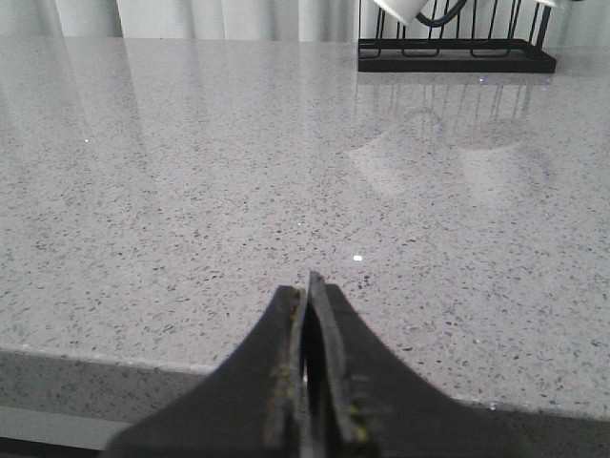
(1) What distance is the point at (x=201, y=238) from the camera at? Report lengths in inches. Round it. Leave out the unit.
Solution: 10
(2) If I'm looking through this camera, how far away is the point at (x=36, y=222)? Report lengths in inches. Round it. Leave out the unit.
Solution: 11
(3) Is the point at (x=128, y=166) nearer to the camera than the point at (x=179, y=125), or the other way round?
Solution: point at (x=128, y=166)
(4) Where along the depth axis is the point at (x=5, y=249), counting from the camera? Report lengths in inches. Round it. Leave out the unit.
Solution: 10
